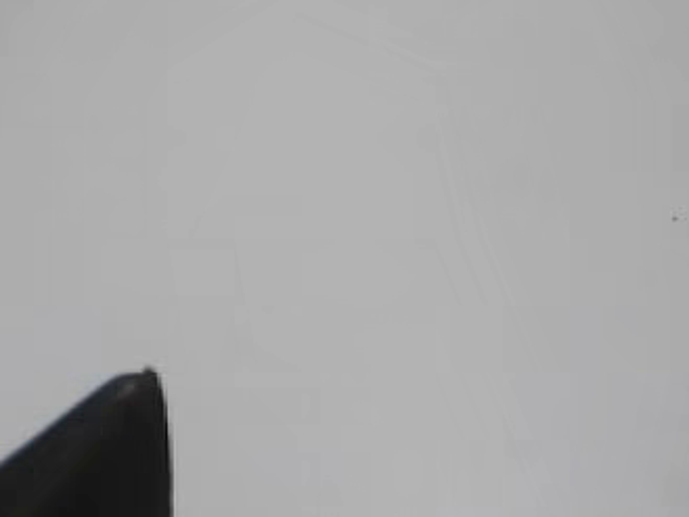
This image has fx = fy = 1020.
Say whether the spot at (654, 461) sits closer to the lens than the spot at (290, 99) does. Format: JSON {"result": true}
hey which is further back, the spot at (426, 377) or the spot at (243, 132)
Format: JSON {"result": "spot at (243, 132)"}
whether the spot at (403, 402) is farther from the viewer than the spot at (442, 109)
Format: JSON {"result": false}
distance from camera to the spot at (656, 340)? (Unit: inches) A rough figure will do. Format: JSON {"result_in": 14}
